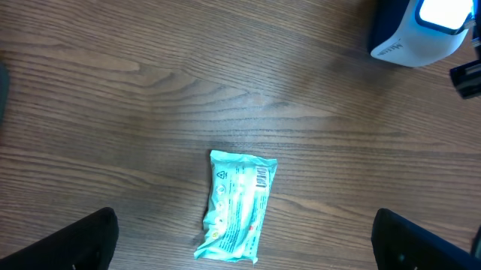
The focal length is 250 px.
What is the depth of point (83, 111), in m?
0.27
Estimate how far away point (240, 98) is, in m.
0.31
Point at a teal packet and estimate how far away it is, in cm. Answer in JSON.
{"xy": [243, 172], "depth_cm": 28.7}
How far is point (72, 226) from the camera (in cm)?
7.7
